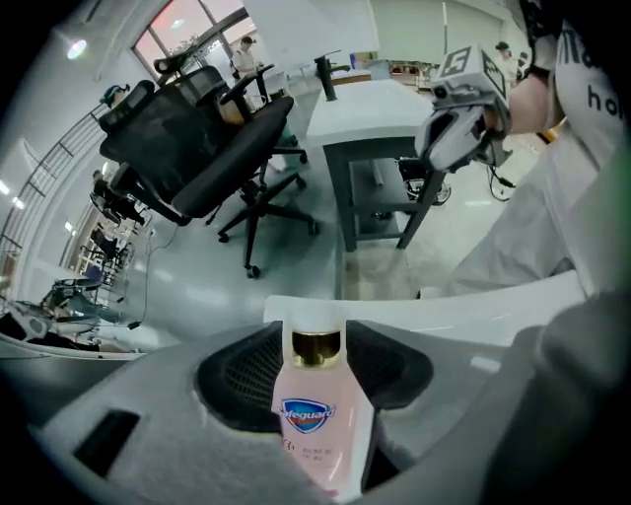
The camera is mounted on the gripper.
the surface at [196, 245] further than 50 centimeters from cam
Yes.

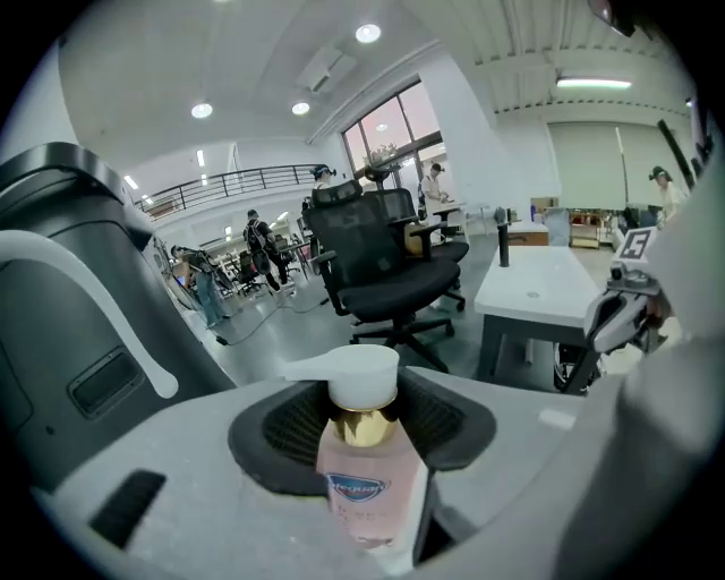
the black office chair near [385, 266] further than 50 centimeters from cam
Yes.

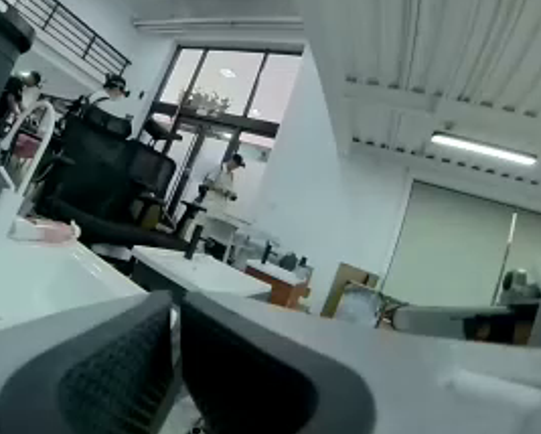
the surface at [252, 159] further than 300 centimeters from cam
Yes.

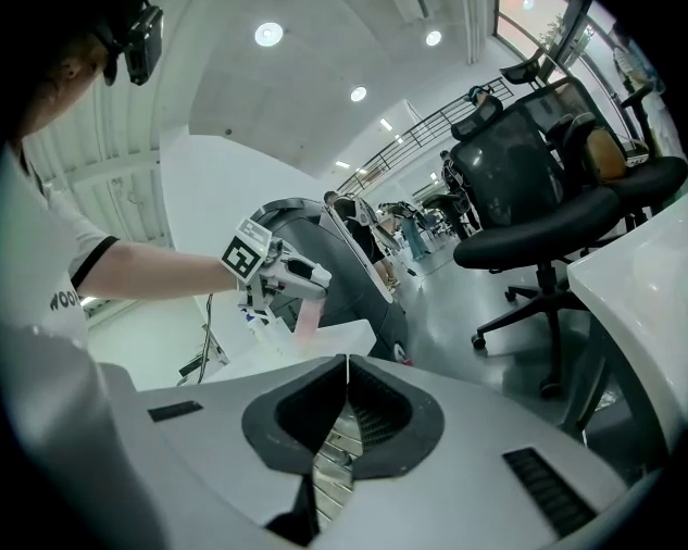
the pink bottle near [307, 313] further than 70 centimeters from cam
No.

